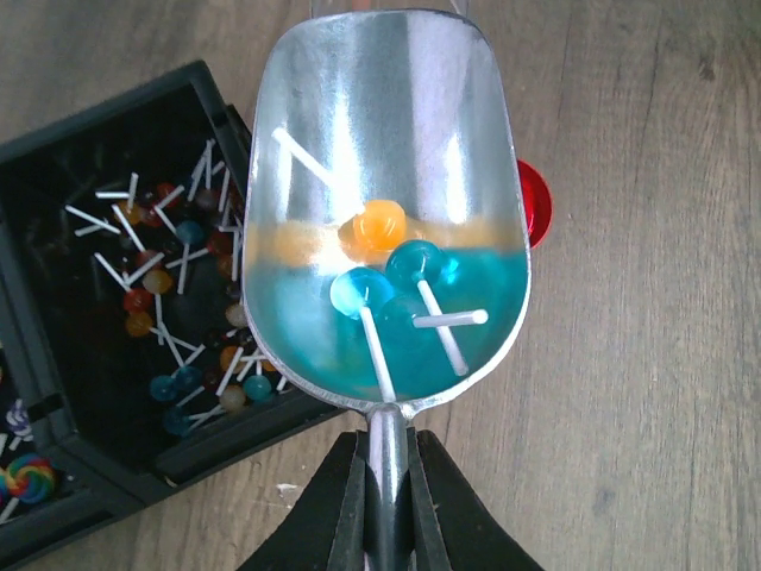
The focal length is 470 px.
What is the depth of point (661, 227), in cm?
28.0
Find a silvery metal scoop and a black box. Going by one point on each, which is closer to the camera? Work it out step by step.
Silvery metal scoop: pixel (382, 112), depth: about 12.1 cm
Black box: pixel (80, 374), depth: about 20.8 cm
Comparison: 12.1 < 20.8
Closer to the camera: silvery metal scoop
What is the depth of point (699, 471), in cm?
25.5
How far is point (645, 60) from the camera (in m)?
0.301
